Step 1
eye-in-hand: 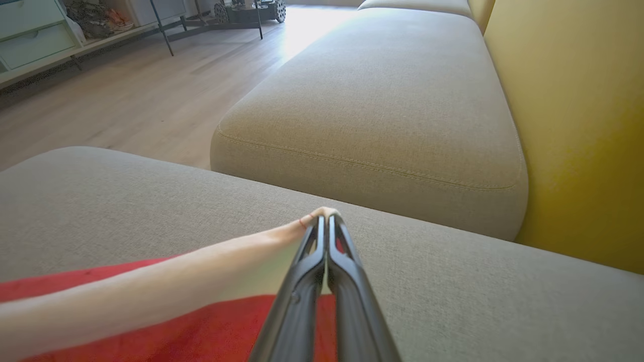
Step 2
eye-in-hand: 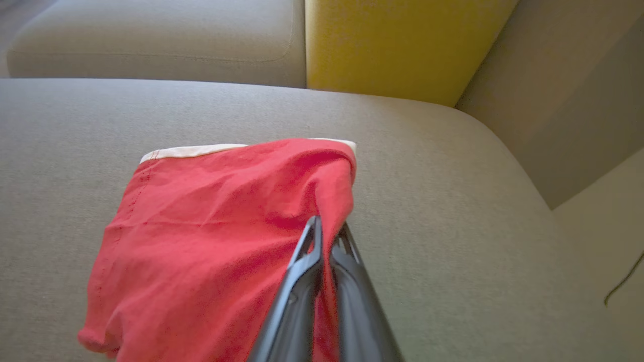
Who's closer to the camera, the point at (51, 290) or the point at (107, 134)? the point at (51, 290)
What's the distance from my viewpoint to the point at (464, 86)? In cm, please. roughly 42.4 centimeters
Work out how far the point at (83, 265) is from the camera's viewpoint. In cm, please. roughly 18.0 centimeters
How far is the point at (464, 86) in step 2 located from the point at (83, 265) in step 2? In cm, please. roughly 53.9 centimeters
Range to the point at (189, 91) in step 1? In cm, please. roughly 138.4 centimeters
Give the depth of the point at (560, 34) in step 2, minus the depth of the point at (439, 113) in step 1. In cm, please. -16.6 centimeters
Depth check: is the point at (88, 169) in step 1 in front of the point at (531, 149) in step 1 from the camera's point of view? yes
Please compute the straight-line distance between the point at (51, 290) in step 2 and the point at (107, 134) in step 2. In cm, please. roughly 16.8 centimeters
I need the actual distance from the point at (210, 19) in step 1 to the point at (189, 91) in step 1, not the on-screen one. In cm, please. roughly 144.5 centimeters
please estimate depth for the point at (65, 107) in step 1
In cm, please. roughly 134.7 centimeters
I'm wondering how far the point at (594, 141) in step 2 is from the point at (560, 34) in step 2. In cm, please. roughly 16.4 centimeters
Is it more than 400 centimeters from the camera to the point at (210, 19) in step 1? no
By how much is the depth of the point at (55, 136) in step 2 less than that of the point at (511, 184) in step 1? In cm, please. 9.5 centimeters
